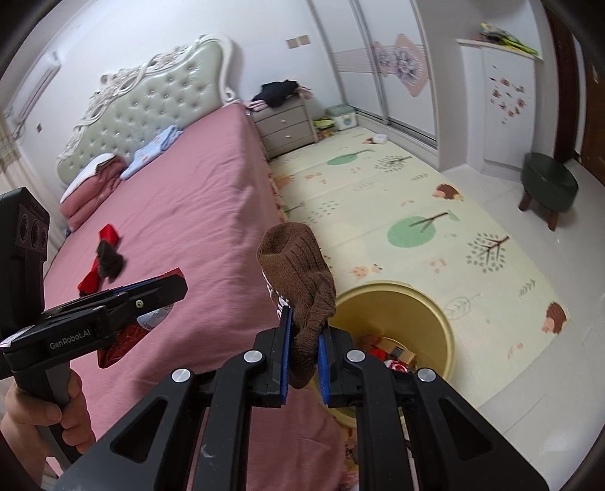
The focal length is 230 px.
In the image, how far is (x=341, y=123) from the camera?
1681 millimetres

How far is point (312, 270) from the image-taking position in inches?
4.73

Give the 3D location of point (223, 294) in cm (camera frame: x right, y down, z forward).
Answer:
(-8.2, 4.2, 23.2)

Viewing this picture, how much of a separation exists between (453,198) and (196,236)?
3.442 feet

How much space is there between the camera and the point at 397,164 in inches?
45.84

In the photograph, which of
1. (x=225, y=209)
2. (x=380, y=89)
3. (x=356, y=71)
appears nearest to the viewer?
(x=225, y=209)

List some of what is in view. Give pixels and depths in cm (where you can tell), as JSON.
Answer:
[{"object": "green stool", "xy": [548, 185]}, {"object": "dark sock", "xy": [110, 263], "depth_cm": 32.1}, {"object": "pink bed", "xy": [197, 212], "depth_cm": 38.1}, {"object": "patterned floor mat", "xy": [416, 212], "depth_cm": 89.9}, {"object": "yellow bin", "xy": [424, 306], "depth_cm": 39.9}, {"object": "nightstand", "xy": [287, 125], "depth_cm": 153.3}]

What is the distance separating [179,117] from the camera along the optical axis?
1430 millimetres

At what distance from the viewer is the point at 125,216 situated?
0.578 meters

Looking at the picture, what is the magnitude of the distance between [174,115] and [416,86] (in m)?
1.719

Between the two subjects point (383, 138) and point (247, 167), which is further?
point (383, 138)

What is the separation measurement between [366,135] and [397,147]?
0.331m

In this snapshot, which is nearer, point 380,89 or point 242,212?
point 242,212

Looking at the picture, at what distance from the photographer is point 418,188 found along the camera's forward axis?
3.241 feet

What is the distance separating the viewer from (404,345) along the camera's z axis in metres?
0.546

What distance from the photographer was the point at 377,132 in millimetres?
1485

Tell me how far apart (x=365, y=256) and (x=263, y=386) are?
0.813 m

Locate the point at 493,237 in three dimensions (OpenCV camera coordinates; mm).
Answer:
(755, -65, 681)
